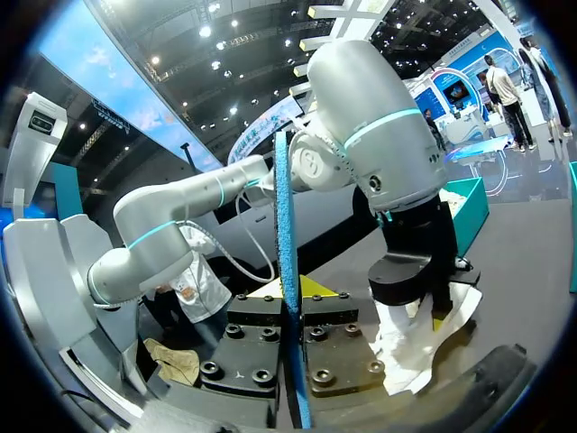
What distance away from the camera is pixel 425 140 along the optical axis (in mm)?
133

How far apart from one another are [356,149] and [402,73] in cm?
972.7

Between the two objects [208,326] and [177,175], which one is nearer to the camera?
[208,326]

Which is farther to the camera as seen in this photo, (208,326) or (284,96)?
(284,96)

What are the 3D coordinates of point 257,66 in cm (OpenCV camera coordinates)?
(-109.8, -438.3, 467.5)

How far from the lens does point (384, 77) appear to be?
5.25 inches

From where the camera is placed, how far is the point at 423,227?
146 mm

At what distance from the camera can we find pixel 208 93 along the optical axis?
471.5 cm

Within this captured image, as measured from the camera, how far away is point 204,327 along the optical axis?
102.9 centimetres

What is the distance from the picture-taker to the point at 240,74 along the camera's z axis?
467.6cm

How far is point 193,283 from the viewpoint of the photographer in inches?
43.41

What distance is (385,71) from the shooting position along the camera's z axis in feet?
0.440

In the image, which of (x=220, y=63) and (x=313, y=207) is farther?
(x=220, y=63)

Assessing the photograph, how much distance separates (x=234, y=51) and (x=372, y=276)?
602.3 centimetres

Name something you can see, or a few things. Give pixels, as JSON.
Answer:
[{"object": "shoe", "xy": [415, 347]}, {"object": "insole", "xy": [287, 234]}]

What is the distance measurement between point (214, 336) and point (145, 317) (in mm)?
2546

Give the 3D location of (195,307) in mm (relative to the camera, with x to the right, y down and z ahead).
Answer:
(-662, 674, 1047)

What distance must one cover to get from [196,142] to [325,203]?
5.581 metres
